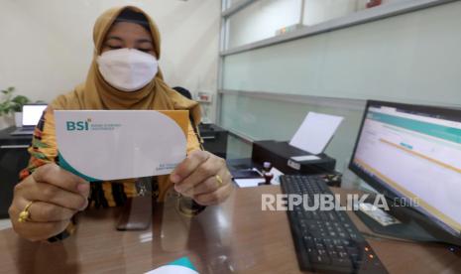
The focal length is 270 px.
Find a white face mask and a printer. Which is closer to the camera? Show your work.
White face mask: at (127, 68), depth ≈ 68.1 cm
Printer: at (286, 160), depth ≈ 94.7 cm
Compare the depths: 68.1 < 94.7
Closer to the camera: white face mask
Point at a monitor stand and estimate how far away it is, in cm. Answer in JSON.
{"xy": [406, 226], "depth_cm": 58.1}
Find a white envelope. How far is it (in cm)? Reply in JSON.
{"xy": [120, 142], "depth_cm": 41.9}
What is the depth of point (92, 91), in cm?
74.0
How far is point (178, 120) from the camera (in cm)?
44.7
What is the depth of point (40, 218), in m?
0.42
